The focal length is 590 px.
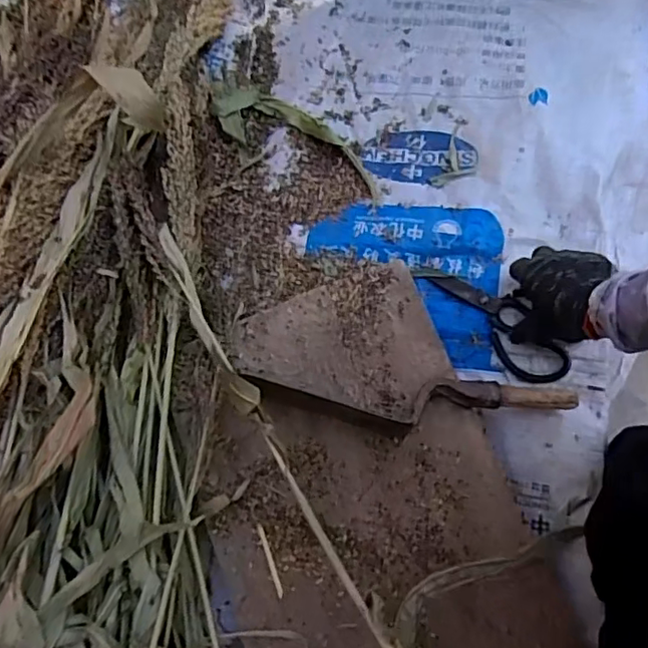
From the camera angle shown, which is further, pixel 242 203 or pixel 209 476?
pixel 242 203

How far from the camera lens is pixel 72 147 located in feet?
2.310

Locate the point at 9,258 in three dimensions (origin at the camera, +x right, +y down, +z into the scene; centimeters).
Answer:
(-33.0, -6.9, 63.1)

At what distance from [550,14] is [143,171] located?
56.5 cm

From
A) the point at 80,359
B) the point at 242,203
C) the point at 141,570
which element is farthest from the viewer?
the point at 242,203

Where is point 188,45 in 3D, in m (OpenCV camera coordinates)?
(-0.179, -0.368, 0.787)

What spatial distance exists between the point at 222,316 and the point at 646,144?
21.60 inches

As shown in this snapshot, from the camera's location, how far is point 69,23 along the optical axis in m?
0.806

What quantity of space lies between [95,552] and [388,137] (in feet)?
1.882

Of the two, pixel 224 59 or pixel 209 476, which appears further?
pixel 224 59

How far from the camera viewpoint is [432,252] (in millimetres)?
698

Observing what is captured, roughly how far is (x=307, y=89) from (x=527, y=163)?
11.72 inches

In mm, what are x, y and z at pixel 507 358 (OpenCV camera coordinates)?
(206, 39, 658)

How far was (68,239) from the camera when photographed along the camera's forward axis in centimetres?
65.9

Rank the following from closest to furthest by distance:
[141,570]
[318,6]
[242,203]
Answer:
1. [141,570]
2. [242,203]
3. [318,6]

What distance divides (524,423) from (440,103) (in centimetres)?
40.8

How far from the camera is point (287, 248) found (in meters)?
0.716

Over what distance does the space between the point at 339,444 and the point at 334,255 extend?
0.226 metres

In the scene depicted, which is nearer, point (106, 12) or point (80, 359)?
point (80, 359)

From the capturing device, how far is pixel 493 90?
73.2 cm

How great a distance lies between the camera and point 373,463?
617 mm

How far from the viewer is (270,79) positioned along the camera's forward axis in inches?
31.12

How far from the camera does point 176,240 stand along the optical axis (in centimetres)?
65.6
